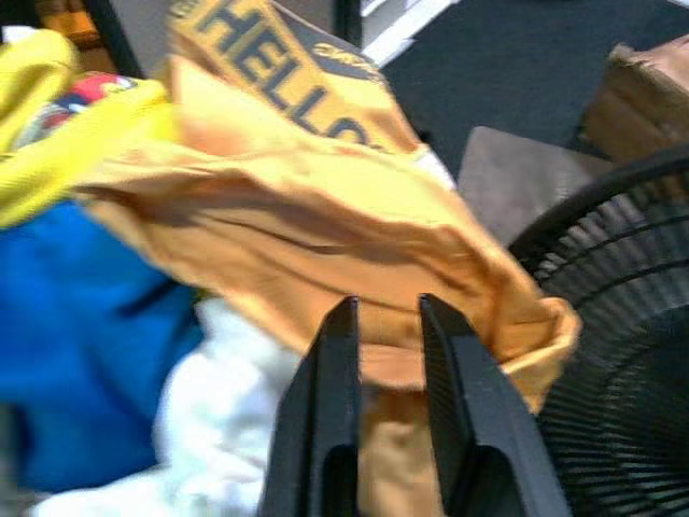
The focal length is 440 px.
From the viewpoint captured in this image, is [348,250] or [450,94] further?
[450,94]

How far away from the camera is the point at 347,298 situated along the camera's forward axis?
111mm

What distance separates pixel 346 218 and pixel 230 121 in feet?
0.165

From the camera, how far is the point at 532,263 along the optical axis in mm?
244

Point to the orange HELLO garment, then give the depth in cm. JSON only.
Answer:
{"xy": [324, 248], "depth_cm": 12.9}

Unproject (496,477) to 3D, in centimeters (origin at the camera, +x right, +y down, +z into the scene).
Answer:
(2.3, 3.5, 6.7)

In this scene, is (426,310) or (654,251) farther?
(654,251)

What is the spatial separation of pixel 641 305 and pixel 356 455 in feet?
0.694

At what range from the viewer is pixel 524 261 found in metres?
0.244

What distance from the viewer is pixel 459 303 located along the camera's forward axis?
136 mm

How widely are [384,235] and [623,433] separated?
228 mm

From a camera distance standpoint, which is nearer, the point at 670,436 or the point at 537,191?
the point at 670,436

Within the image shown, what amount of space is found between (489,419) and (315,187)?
0.077 meters

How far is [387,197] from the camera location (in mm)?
126

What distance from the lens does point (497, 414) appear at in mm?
71

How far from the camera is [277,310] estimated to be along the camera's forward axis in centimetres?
12.6

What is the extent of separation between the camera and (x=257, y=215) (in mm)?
125

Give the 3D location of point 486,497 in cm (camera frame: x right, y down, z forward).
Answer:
(2.2, 4.0, 7.0)
